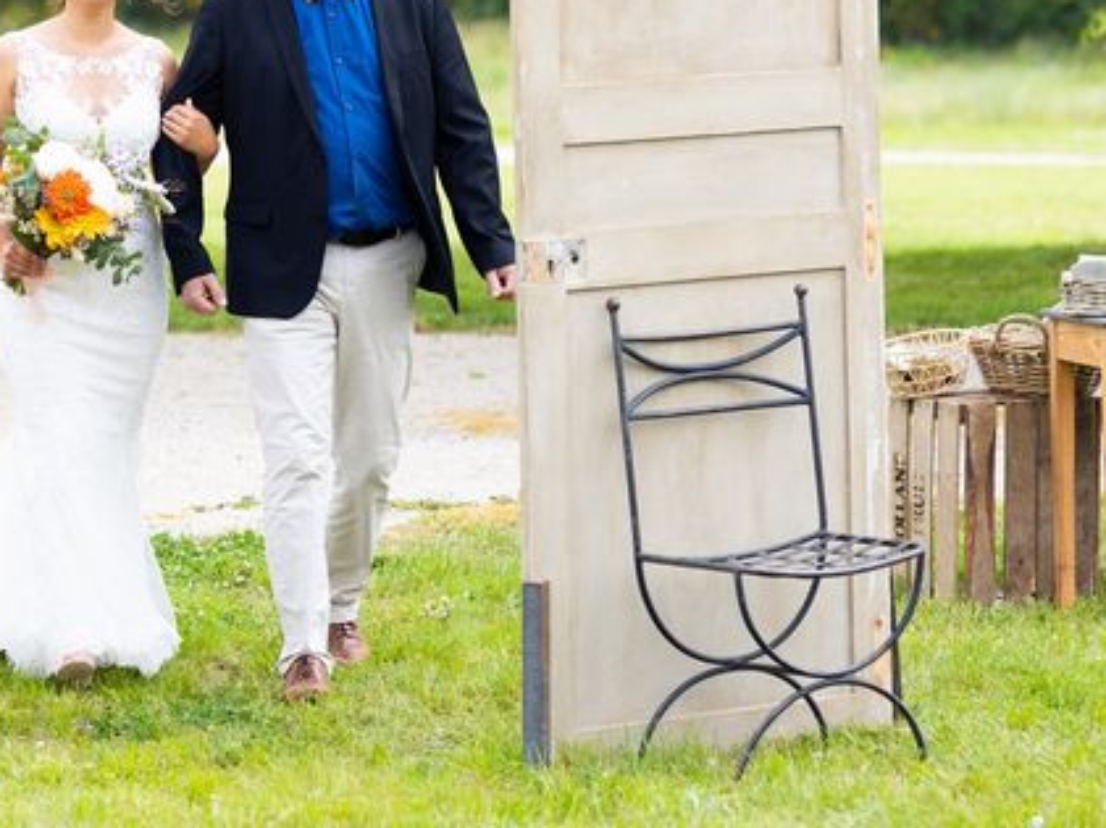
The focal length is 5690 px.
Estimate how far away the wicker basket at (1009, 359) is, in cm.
1673.4
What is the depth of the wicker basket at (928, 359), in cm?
1700.0
